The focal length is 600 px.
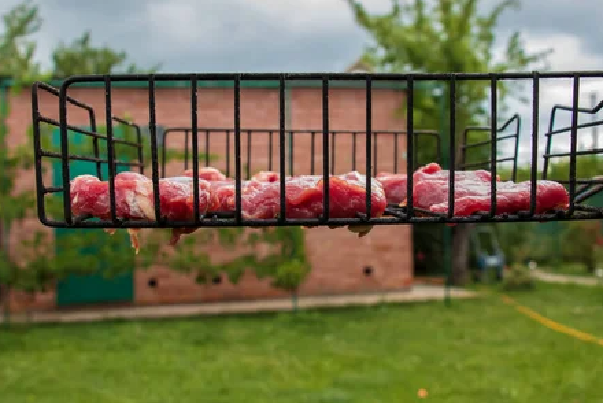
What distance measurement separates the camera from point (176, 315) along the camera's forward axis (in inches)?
359

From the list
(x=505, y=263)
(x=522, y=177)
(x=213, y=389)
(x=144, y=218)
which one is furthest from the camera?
(x=505, y=263)

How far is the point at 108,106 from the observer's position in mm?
1181

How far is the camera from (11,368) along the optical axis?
21.0ft

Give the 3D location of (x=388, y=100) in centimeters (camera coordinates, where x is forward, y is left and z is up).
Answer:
(1049, -151, 175)

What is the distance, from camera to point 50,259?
30.0ft

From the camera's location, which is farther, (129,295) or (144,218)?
(129,295)

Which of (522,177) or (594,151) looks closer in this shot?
(594,151)

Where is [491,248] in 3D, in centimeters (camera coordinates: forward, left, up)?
(1420, -443, -110)

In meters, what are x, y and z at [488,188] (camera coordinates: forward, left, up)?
(1.41, -0.43, 0.03)

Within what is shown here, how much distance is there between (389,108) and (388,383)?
595cm

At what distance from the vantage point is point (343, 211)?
4.40ft

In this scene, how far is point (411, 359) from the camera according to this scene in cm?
646

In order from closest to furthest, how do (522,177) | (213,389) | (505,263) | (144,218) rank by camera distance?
(144,218) → (213,389) → (522,177) → (505,263)

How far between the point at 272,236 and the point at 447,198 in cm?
833

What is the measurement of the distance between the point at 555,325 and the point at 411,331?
2.03 metres

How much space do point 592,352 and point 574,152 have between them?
20.5 feet

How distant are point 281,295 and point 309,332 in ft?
8.62

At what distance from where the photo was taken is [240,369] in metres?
6.21

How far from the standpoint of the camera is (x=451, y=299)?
33.9 ft

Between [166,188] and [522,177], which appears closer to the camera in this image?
[166,188]

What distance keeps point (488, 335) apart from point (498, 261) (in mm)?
5475

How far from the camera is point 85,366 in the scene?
639 cm
